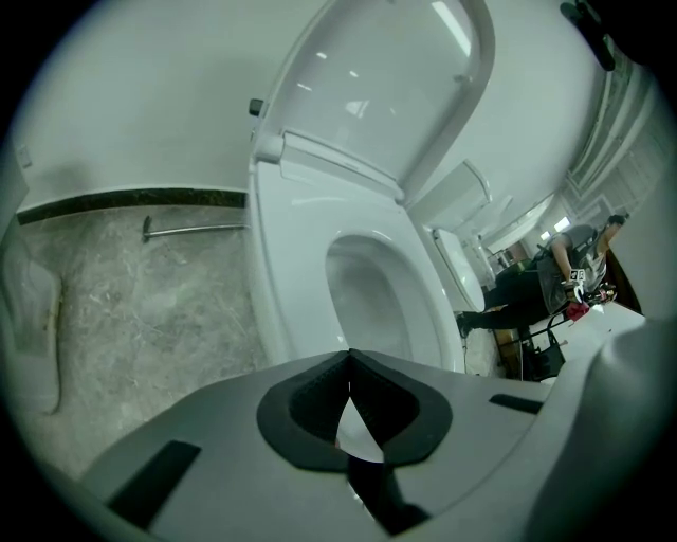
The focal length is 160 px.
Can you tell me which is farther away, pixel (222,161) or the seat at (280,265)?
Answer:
Pixel (222,161)
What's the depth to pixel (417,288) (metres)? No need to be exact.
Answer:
0.34 metres
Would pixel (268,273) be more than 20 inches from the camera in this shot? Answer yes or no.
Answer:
No
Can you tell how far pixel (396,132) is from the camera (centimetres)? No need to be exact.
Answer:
28 centimetres
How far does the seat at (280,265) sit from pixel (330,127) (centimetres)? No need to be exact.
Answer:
27 centimetres
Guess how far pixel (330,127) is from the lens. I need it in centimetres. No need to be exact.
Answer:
24 centimetres
